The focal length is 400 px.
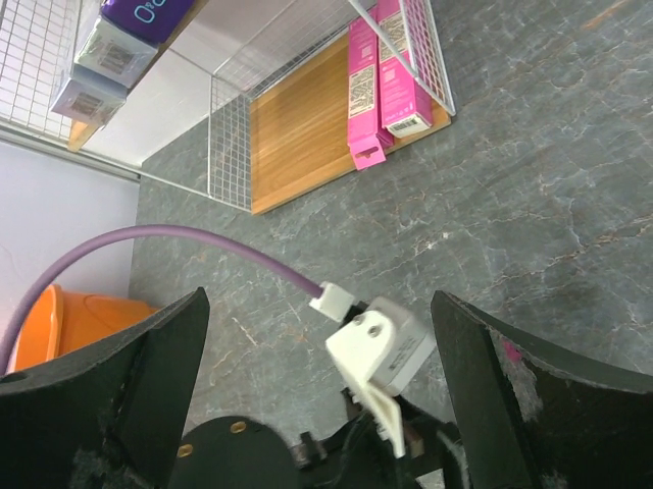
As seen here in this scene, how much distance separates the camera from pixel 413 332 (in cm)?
20.3

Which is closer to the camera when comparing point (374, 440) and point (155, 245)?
point (374, 440)

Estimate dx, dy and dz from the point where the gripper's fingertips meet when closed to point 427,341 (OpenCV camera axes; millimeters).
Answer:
(56, 30, 60)

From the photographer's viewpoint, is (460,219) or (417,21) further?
(417,21)

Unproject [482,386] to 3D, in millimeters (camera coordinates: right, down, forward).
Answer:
(42, 37, 105)

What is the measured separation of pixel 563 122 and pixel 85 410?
1.232ft

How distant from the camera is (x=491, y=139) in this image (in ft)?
1.20

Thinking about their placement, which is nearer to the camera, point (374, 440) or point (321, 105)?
point (374, 440)

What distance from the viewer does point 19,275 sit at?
2.403ft

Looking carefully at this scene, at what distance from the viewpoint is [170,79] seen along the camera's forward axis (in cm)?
63.3

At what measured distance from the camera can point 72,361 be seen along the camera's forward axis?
0.08 metres

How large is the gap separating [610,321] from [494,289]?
0.08 metres

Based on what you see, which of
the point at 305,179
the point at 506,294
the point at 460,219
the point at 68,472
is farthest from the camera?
the point at 305,179

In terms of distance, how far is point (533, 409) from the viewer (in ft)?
0.26

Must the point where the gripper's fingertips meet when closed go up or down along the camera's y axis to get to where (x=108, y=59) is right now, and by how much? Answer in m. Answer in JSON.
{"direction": "up", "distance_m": 0.143}

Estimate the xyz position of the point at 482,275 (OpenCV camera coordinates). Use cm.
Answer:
(13.7, 2.6, 34.7)

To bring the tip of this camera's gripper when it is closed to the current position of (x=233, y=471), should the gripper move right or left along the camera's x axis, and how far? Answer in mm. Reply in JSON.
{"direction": "left", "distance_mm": 32}

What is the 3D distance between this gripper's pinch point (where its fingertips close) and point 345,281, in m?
0.30

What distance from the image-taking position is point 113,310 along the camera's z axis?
61.1 centimetres

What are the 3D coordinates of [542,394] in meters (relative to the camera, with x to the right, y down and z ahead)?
(0.042, 0.029, 0.076)

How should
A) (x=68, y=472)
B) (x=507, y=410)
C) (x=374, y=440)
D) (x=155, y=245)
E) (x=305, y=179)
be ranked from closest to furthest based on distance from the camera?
(x=68, y=472) < (x=507, y=410) < (x=374, y=440) < (x=305, y=179) < (x=155, y=245)

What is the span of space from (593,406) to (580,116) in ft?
1.09

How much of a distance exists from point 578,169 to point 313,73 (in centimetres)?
34.6

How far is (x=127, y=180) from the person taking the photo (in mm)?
918

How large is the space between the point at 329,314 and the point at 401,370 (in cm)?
5.2

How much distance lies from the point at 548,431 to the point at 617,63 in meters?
0.35

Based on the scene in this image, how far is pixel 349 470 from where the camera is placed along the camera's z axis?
0.666ft
